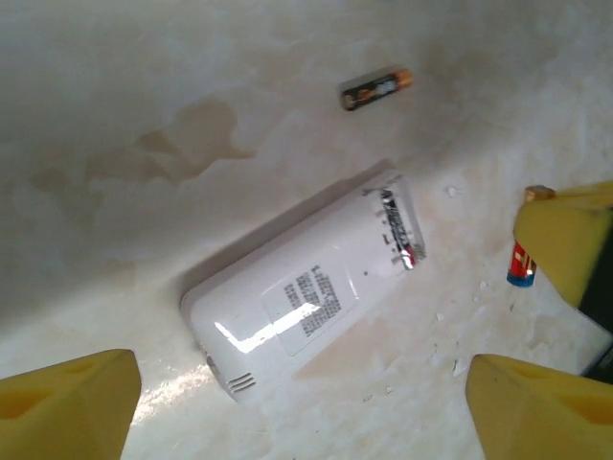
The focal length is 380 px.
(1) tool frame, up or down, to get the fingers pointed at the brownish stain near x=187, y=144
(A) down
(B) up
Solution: (B)
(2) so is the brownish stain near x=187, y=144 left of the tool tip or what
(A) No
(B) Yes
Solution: (B)
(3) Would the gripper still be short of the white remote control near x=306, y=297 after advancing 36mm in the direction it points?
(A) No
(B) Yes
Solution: (B)
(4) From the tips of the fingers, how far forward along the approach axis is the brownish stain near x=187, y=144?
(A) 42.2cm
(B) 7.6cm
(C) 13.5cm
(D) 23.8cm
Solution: (B)
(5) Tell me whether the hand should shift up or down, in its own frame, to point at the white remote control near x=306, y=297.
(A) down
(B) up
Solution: (A)
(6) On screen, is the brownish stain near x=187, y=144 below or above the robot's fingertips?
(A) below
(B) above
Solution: (B)
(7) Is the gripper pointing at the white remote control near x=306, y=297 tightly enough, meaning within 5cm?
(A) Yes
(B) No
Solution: (A)
